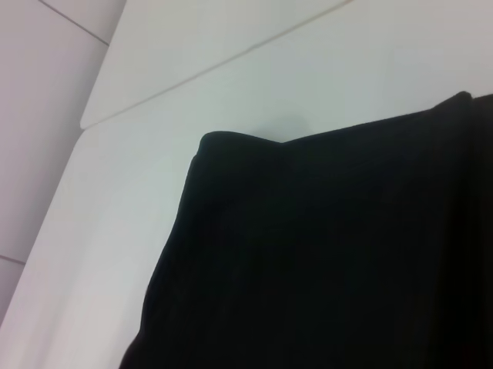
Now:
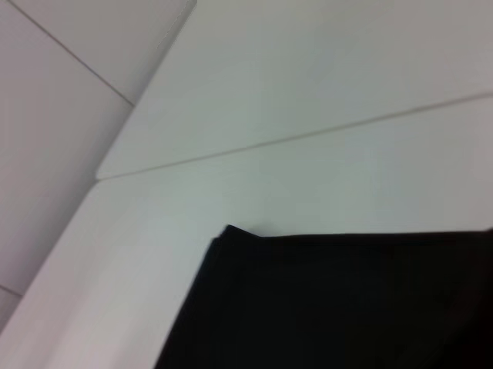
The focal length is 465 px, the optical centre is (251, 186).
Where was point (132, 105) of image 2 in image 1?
[107, 44]
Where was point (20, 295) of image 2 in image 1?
[23, 263]
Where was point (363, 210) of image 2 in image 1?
[391, 87]
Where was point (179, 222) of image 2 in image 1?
[175, 152]
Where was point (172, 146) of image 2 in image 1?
[156, 75]
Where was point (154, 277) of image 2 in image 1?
[157, 216]
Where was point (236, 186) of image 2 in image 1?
[233, 99]
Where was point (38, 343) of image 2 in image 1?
[46, 306]
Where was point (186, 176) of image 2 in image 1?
[175, 102]
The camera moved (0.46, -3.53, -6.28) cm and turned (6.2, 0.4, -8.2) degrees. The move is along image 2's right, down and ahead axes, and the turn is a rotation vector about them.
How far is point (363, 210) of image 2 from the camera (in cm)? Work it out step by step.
Same point in image 1: (391, 87)
Lens distortion: small
Corrected for the turn = (391, 87) rotated by (-6.2, -0.4, 8.2) degrees = (394, 159)
Disparity in y = 159 − 210 = -51 px
Pixels from centre = 159 − 186 = -27 px
Depth = (focal length × move down − pixels from centre × move ahead) ÷ disparity = (465 × (-3.53) − (-27) × (-6.28)) ÷ (-51) = (-1641.45 − 169.56) ÷ (-51) = -1811.01 ÷ (-51) = 35.5 cm
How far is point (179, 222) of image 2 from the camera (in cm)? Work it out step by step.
Same point in image 1: (175, 152)
Lens distortion: small
Corrected for the turn = (175, 152) rotated by (-6.2, -0.4, 8.2) degrees = (174, 192)
Disparity in y = 192 − 222 = -30 px
Pixels from centre = 192 − 186 = 6 px
Depth = (focal length × move down − pixels from centre × move ahead) ÷ disparity = (465 × (-3.53) − 6 × (-6.28)) ÷ (-30) = (-1641.45 − (-37.68)) ÷ (-30) = -1603.77 ÷ (-30) = 53.5 cm
